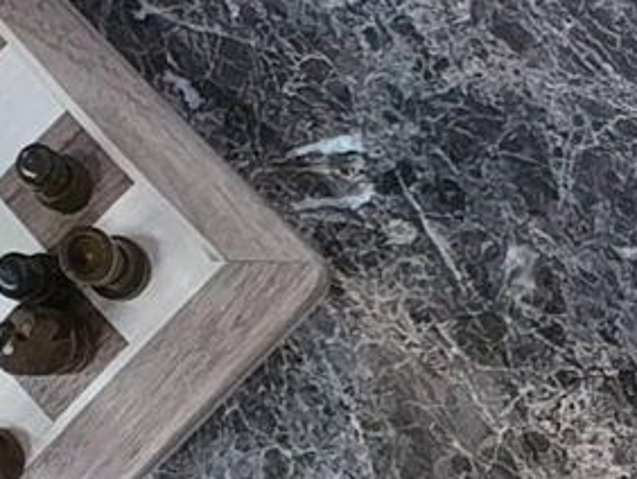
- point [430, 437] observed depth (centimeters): 22
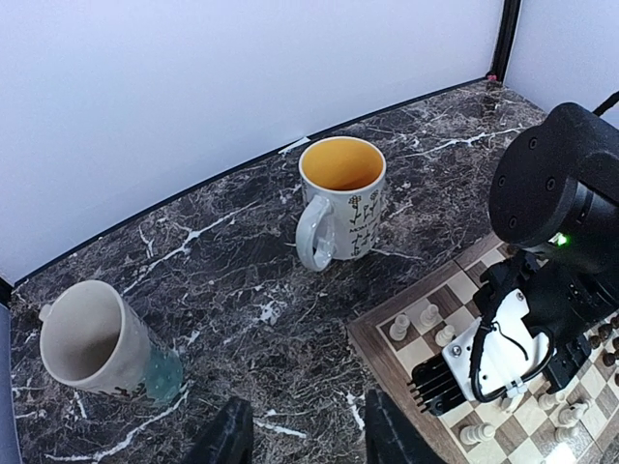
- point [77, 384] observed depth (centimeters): 19
